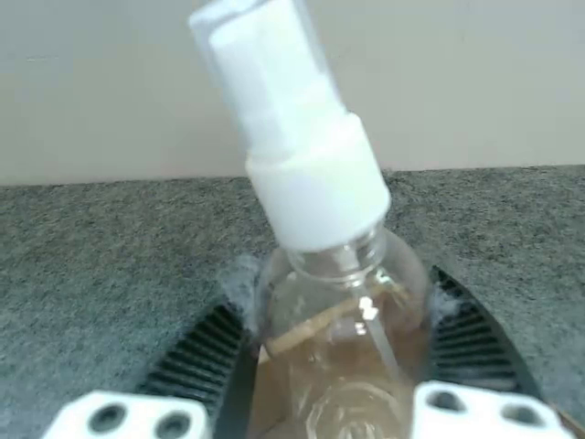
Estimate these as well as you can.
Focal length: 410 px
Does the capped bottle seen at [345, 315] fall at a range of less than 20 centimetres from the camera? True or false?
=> true
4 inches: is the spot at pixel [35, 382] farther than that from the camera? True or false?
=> true
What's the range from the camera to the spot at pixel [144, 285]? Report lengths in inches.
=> About 8.8 inches.
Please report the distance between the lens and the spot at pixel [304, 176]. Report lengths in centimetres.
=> That's 6.5 centimetres.
